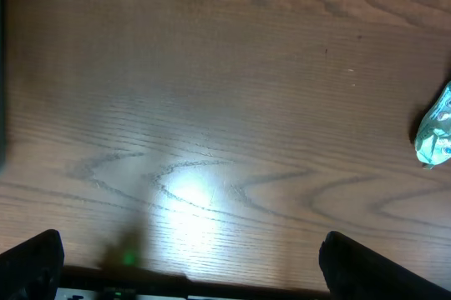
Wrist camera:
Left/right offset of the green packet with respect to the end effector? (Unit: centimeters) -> right 27.5 cm
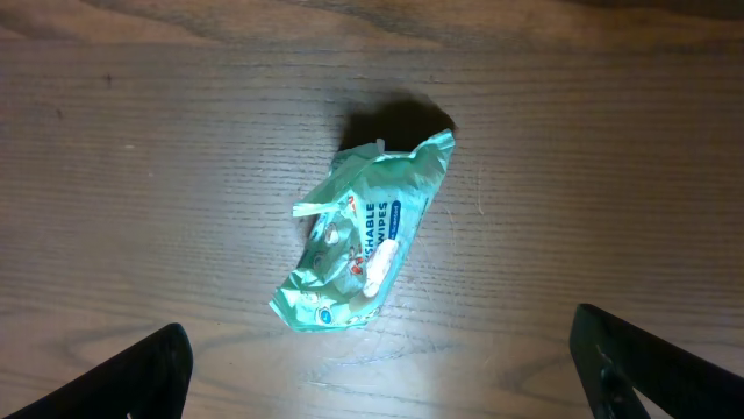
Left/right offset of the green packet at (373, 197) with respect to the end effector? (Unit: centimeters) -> right 0.2 cm
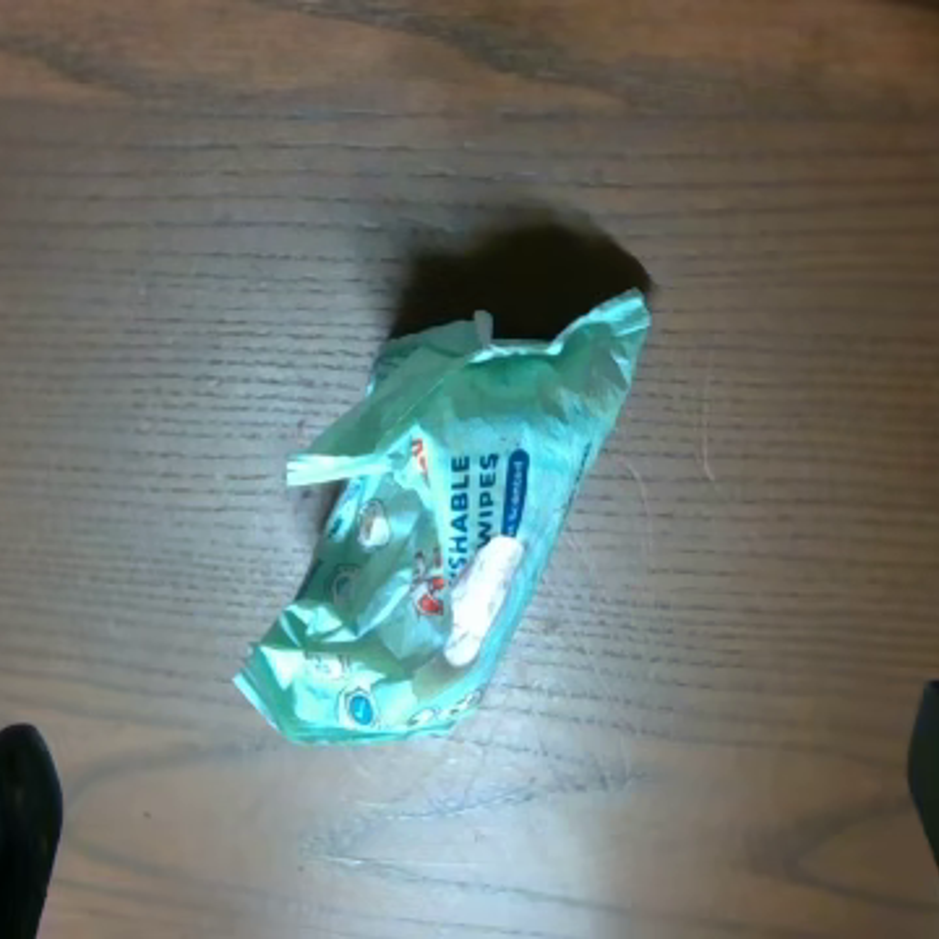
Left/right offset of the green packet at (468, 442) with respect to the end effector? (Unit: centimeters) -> right 0.2 cm
